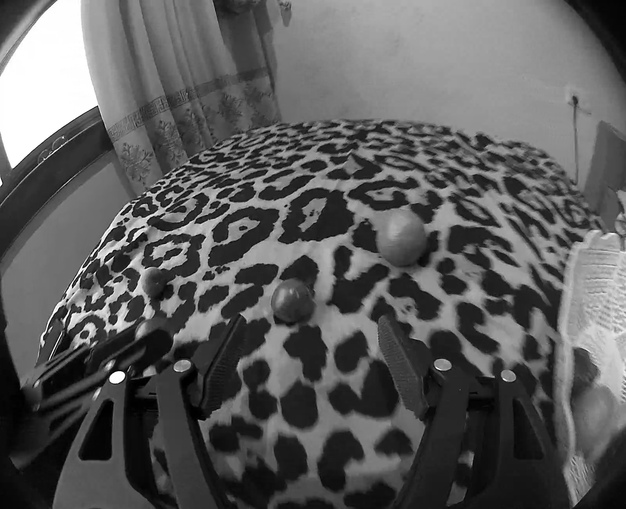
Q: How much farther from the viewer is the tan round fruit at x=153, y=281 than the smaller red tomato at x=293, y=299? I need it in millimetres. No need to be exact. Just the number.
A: 38
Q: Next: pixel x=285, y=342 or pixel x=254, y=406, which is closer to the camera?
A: pixel x=254, y=406
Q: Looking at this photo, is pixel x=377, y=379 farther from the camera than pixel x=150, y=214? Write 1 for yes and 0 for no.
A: 0
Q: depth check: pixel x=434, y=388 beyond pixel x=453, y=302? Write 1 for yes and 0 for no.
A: 0
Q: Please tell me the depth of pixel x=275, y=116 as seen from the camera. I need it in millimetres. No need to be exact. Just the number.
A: 1105
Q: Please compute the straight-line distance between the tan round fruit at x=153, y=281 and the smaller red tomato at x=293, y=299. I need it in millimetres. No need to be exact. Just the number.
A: 139
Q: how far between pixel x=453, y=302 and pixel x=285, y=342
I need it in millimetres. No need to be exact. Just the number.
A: 117
